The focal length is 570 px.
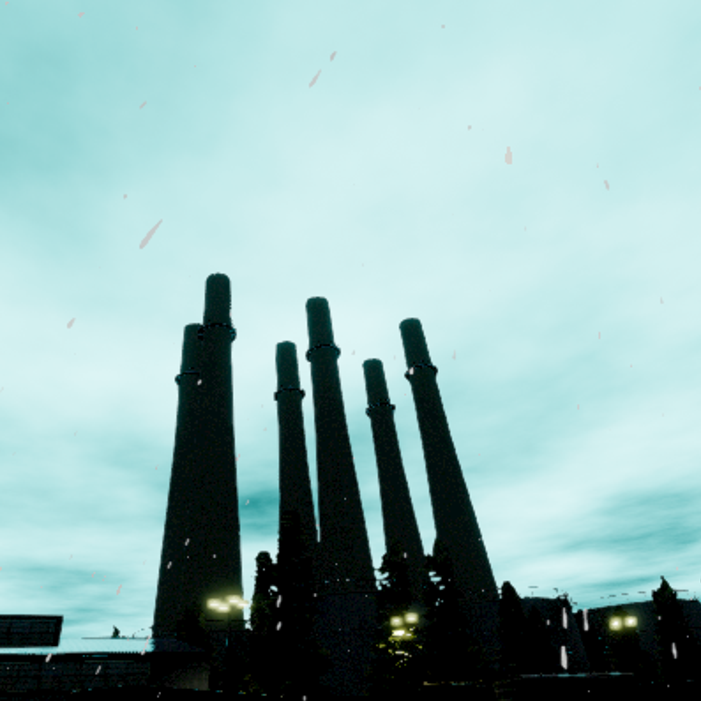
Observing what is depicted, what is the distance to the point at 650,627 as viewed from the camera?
73.8m

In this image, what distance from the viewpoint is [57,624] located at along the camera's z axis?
122 feet

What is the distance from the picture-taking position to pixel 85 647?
3789 cm

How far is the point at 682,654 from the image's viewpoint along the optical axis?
216ft

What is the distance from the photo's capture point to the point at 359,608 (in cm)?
5354

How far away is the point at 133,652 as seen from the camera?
1414 inches
